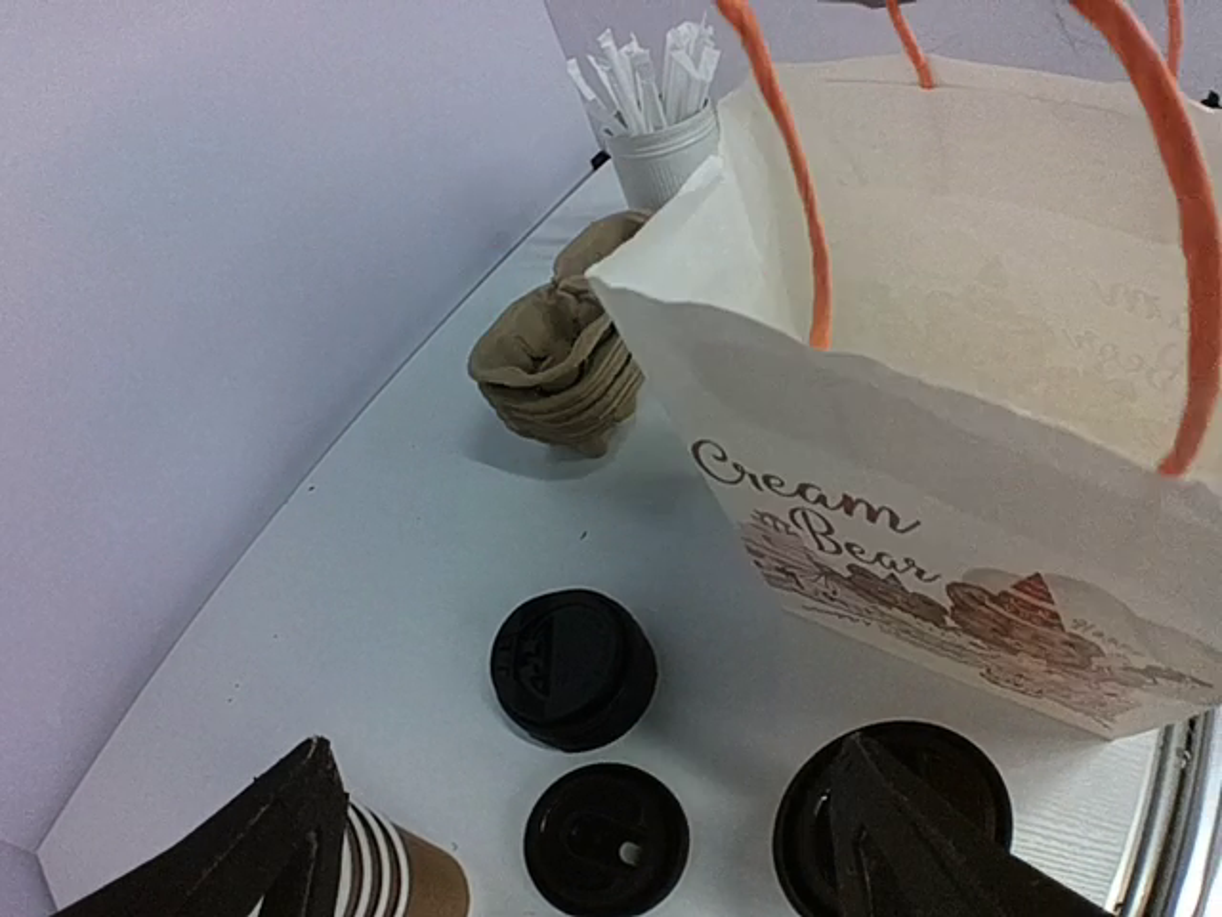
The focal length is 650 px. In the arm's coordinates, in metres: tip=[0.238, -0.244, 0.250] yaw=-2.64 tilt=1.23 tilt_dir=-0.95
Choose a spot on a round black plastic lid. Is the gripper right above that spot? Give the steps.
Round black plastic lid: at (940, 755)
Going straight down, the gripper lands at: (757, 891)
Offset right in the picture ≈ 0.082 m
Offset up in the picture ≈ 0.028 m
Picture right, in the arm's axes = (cos(yaw), sin(yaw)) = (cos(-2.64), sin(-2.64)) = (-0.877, -0.481)
Picture up, in the arm's axes = (-sin(yaw), cos(yaw)) = (0.481, -0.877)
Move = offset right × picture right + offset up × picture up = 0.082 × (-0.877, -0.481) + 0.028 × (0.481, -0.877) = (-0.058, -0.064) m
Target = tip + move = (0.238, -0.244) + (-0.058, -0.064) = (0.180, -0.308) m
Length of the move = √((-0.058)² + (-0.064)²) = 0.086 m
Lined up (within 0.02 m)? 0.086 ≥ 0.02, so no
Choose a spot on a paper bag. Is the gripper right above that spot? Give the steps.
Paper bag: at (936, 486)
Going straight down, the gripper lands at: (757, 891)
Offset right in the picture ≈ 0.083 m
Offset up in the picture ≈ 0.079 m
Picture right, in the arm's axes = (cos(yaw), sin(yaw)) = (cos(-2.64), sin(-2.64)) = (-0.877, -0.481)
Picture up, in the arm's axes = (-sin(yaw), cos(yaw)) = (0.481, -0.877)
Move = offset right × picture right + offset up × picture up = 0.083 × (-0.877, -0.481) + 0.079 × (0.481, -0.877) = (-0.035, -0.109) m
Target = tip + move = (0.238, -0.244) + (-0.035, -0.109) = (0.203, -0.353) m
Length of the move = √((-0.035)² + (-0.109)²) = 0.114 m
Lined up (within 0.02 m)? 0.114 ≥ 0.02, so no
